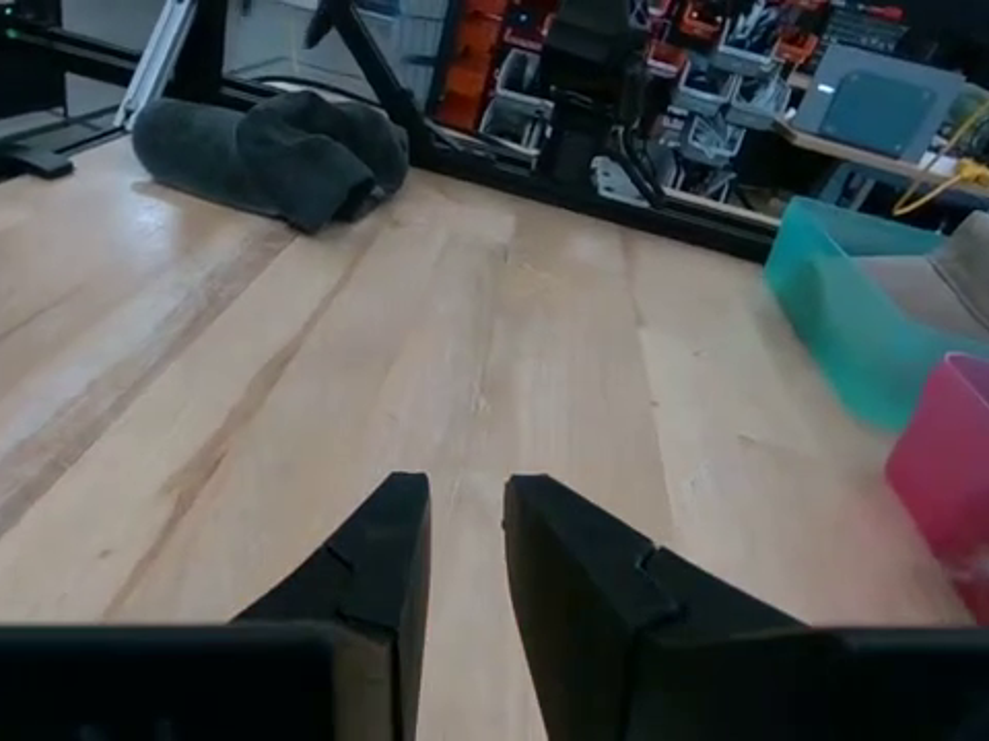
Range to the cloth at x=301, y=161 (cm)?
It's about 46.2 cm away.
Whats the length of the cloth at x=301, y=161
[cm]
About 20.1 cm, I think.
